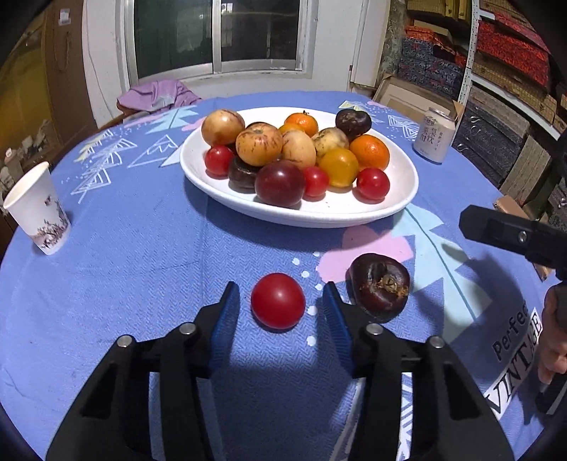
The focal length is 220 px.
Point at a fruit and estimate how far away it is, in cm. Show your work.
Position in the image: (276, 298)
Edge pixels: (251, 301), (305, 301)
Size in pixels = 305 - 251 = 54 px
Physical size ~ 2.9 cm
Distance from the camera = focal length * physical size / size in pixels = 220 * 2.9 / 54 = 11.8 cm
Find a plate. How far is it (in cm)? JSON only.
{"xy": [304, 215], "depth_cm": 13.1}
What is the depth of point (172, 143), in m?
0.284
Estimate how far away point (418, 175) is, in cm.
26.2
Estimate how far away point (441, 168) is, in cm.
29.0
